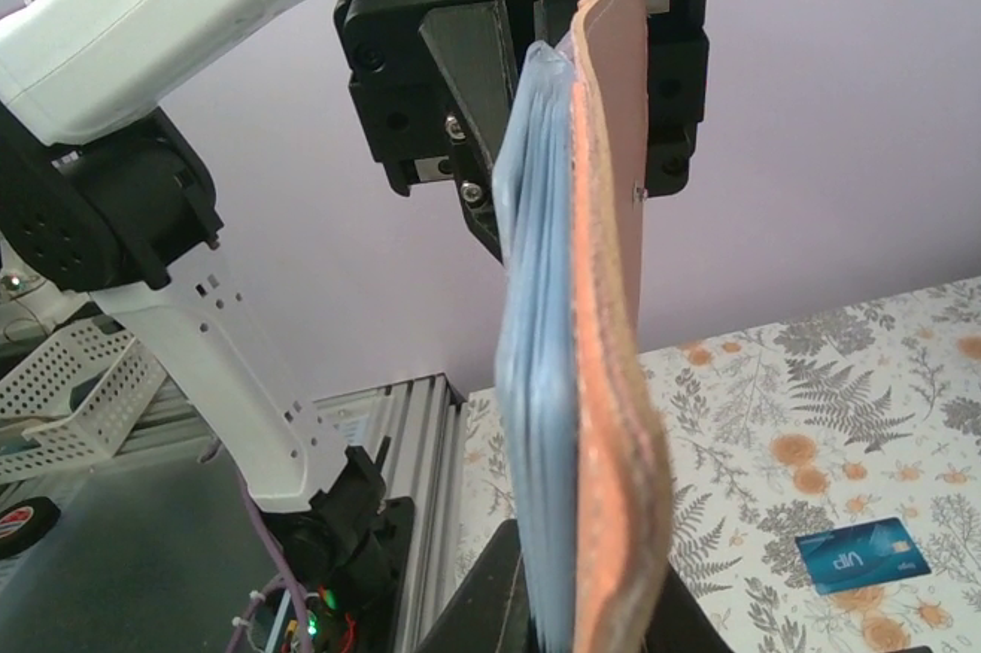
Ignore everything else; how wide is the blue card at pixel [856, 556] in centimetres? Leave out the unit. 4.8
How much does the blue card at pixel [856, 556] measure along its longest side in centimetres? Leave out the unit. 8.5
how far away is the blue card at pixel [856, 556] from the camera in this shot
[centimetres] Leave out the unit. 49.5
